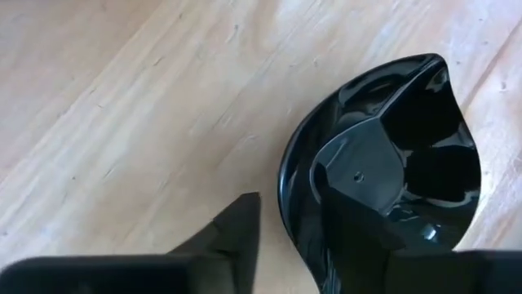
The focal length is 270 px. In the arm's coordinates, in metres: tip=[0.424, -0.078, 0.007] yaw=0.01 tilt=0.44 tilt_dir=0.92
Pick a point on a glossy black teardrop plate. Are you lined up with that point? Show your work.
Glossy black teardrop plate: pixel (383, 135)
Spot straight below the gripper: (287, 195)
Gap right in the image ~ 0.037 m
Gap up in the image ~ 0.025 m
Image right, in the arm's axes = (cos(yaw), sin(yaw)) = (cos(0.01), sin(0.01)) = (1.000, 0.010)
Image up, in the arm's axes = (-sin(yaw), cos(yaw)) = (-0.010, 1.000)
Move = gap right * image right + gap up * image up = 0.037 * (1.000, 0.010) + 0.025 * (-0.010, 1.000) = (0.037, 0.025) m
Goal = tip + move = (0.424, -0.078) + (0.037, 0.025) = (0.461, -0.053) m
Length of the move = sqrt(0.037**2 + 0.025**2) = 0.045 m
Lined up (within 0.02 m)? 0.045 >= 0.02, so no
